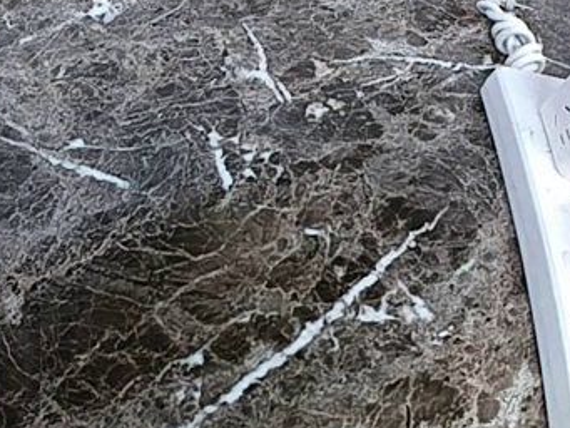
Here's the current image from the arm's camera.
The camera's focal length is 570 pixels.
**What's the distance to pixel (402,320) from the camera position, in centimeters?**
Estimated at 30.2 cm.

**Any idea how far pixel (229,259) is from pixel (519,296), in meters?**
Looks like 0.173 m.

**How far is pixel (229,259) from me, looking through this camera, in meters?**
About 0.298 m from the camera.

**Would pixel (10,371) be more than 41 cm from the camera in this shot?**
No

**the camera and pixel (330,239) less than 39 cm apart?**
Yes

